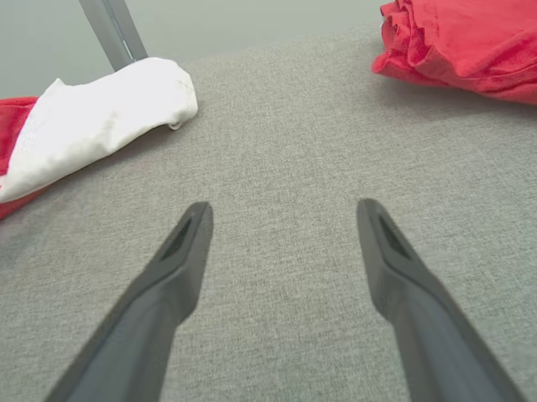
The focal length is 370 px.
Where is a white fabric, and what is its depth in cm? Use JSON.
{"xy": [89, 118], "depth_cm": 25.0}
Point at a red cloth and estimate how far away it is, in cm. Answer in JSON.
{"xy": [514, 40], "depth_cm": 22.1}
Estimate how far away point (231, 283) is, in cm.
17.8
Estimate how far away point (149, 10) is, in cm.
67.2
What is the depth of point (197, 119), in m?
0.288
